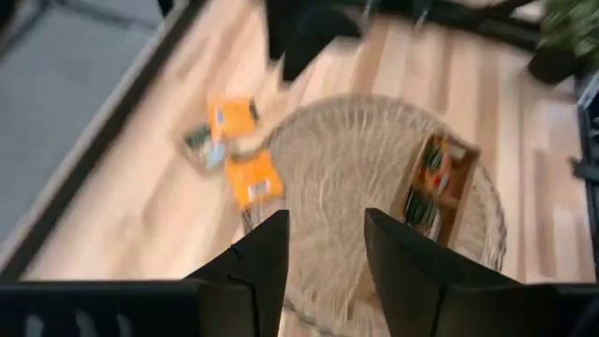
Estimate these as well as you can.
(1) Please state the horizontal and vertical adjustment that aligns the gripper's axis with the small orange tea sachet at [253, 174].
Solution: left: 8.3 cm, then down: 10.1 cm
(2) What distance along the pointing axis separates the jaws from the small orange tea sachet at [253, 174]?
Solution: 32.1 cm
